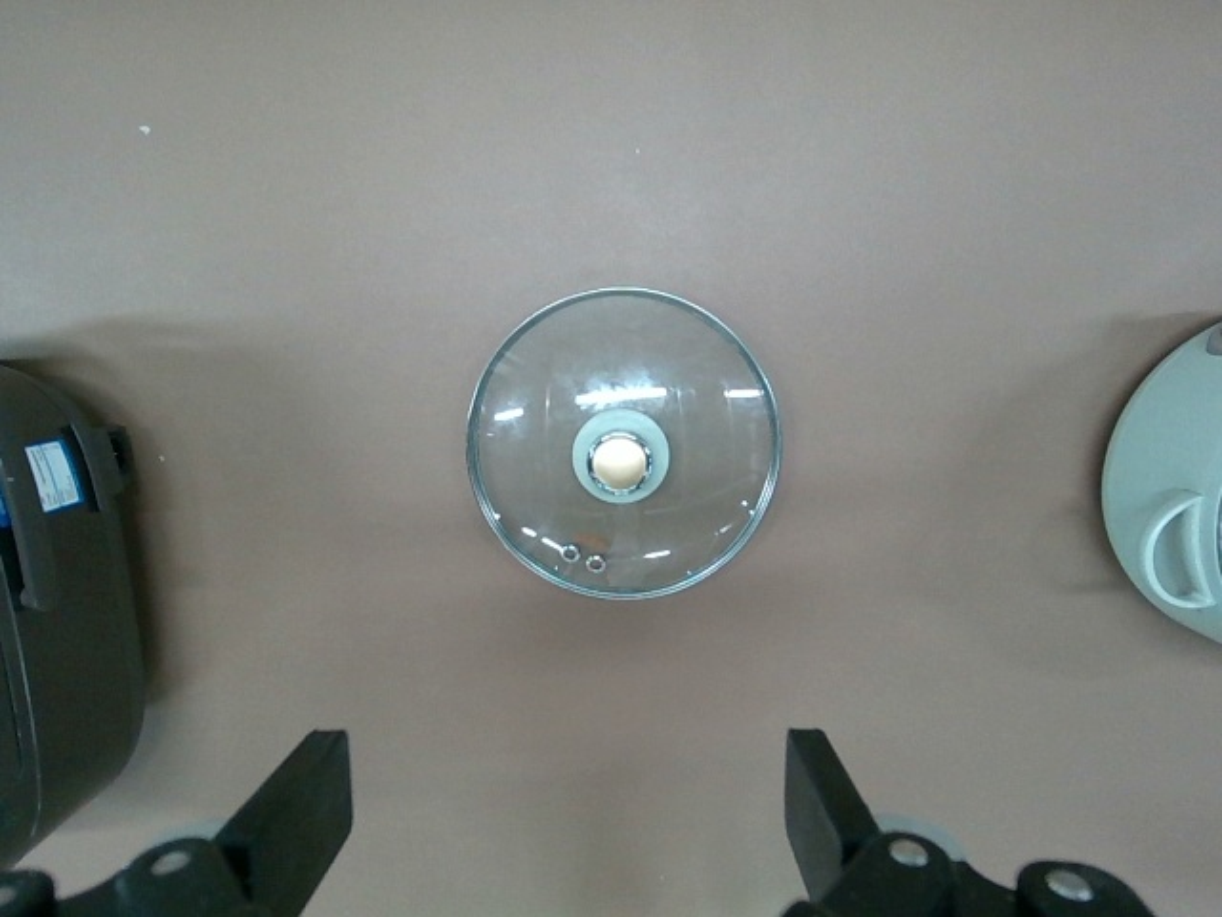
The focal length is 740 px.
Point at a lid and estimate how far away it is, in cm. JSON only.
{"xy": [625, 428], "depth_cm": 53.9}
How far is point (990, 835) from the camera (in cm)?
60.4
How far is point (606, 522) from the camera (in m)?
0.573
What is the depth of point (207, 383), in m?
0.565
